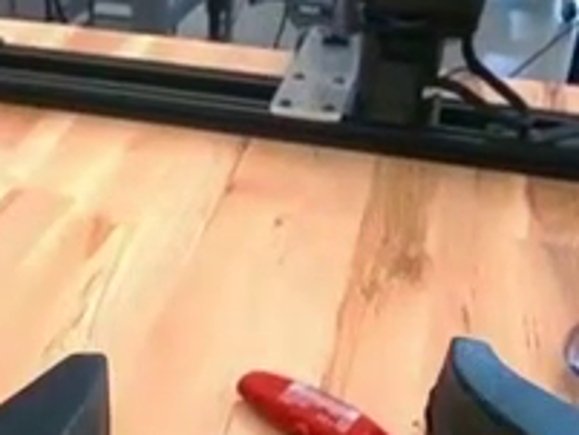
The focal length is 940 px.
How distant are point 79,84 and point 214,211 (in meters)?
0.20

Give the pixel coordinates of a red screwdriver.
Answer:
(309, 419)

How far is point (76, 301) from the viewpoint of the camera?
0.48m

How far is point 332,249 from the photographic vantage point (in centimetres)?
55.3

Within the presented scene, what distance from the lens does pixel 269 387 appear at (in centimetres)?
41.7

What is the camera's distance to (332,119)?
66.7 centimetres

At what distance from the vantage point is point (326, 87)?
709 mm

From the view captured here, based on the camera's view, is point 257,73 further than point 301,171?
Yes

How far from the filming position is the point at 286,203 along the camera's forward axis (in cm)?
59.4

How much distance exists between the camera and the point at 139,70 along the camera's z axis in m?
0.73

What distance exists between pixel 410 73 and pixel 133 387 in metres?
0.32

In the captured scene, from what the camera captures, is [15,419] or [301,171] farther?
[301,171]

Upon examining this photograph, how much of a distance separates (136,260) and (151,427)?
0.14 m

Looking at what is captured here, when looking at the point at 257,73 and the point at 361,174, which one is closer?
the point at 361,174

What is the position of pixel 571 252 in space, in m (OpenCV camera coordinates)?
(0.164, 0.021, 0.572)

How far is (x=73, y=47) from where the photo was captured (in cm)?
79.4

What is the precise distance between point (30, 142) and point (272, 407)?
0.32 metres

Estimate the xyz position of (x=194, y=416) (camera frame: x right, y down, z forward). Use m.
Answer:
(-0.044, 0.089, 0.415)
